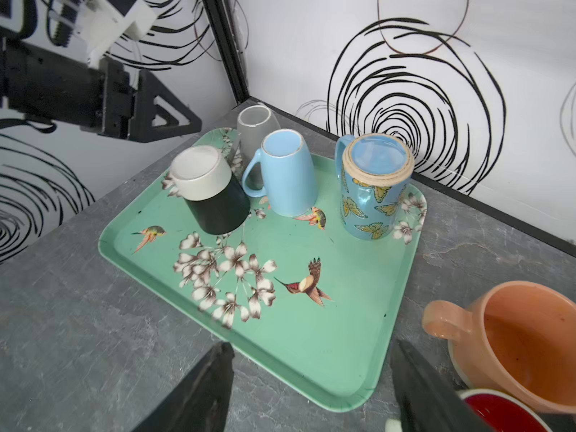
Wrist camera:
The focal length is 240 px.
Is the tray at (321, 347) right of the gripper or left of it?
right

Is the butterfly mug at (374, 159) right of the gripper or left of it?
right

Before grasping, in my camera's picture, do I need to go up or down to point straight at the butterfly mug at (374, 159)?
up

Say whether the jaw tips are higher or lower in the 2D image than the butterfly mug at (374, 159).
lower

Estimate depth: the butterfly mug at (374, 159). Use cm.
28.2

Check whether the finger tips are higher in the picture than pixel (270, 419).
yes

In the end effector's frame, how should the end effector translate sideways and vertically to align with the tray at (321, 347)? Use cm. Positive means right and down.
[1.3, 16.8]

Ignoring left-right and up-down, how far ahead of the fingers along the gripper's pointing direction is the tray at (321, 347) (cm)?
12.5

